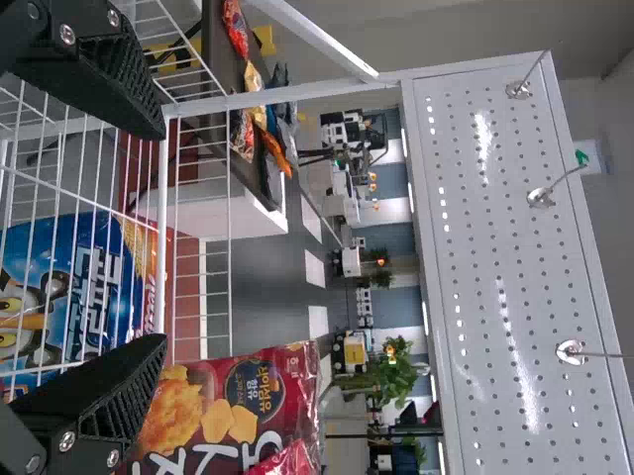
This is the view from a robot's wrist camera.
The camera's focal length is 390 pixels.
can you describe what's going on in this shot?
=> the view is turned sideways, with two dark gripper fingers on the left near a white wire rack and some colorful snack bags. a perforated metal panel with hooks fills the right side. behind it there's a room with more packets on a dark surface, some plants and assorted equipment.
From where this photo was taken, how far away is the point at pixel (73, 283)? Roughly is fine.
=> Approximately 18 inches.
How far apart are the point at pixel (73, 283) and the pegboard at pixel (511, 247) in real space, point to point? Roughly is fine.
=> Approximately 20 inches.
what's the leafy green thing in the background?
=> a plant
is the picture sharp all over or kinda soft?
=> it's a bit soft and grainy, especially in the background, though the bigger things up close are still easy to make out.
